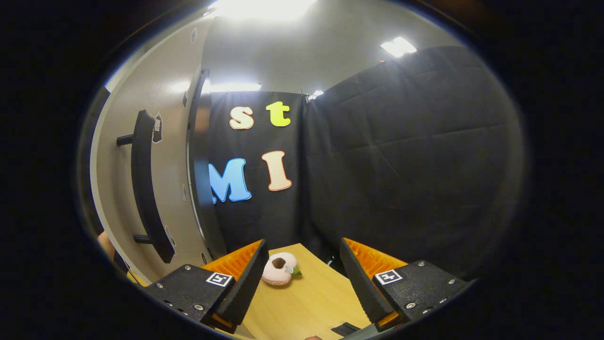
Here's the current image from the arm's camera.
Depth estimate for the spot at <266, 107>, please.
I'd say 98.2cm.
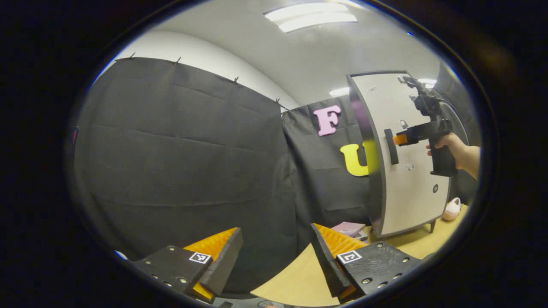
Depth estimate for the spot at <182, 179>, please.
I'd say 55.5cm.
